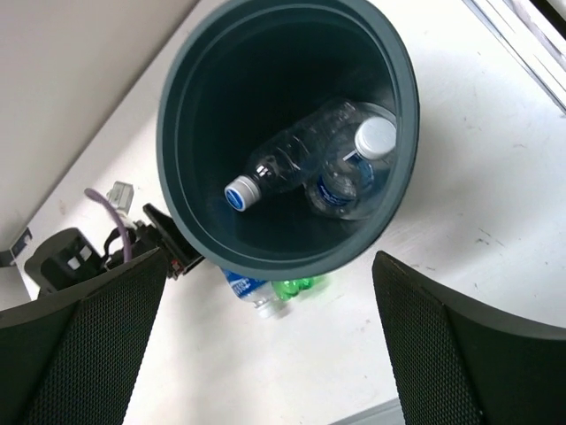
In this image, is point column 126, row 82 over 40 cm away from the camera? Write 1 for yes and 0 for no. 1
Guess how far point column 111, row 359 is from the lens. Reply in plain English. About 10.4 cm.
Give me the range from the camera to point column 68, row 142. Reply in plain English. About 71.6 cm from the camera.
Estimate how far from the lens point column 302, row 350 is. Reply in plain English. Around 53.9 cm.
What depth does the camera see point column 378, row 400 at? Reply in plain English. I'd estimate 48.9 cm.
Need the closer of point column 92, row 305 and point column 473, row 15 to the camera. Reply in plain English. Point column 92, row 305 is closer to the camera.
